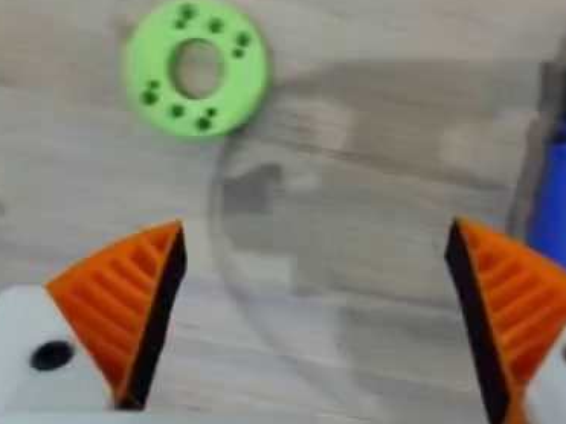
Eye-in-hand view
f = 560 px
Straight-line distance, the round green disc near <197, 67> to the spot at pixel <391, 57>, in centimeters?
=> 12.8
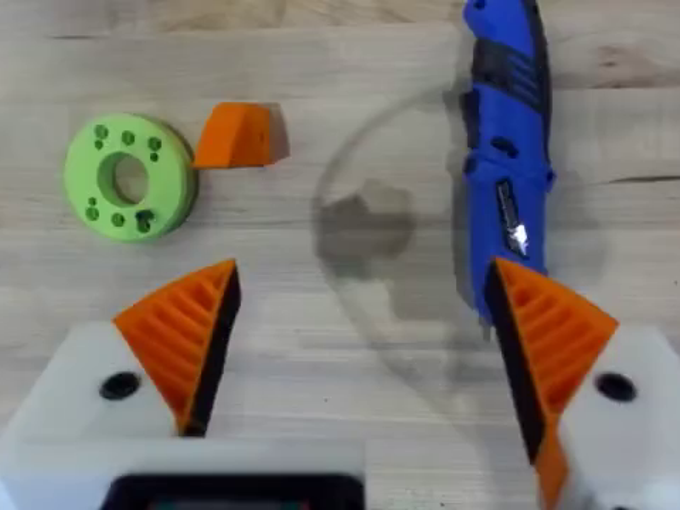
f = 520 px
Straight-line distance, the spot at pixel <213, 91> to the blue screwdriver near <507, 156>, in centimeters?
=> 20.4
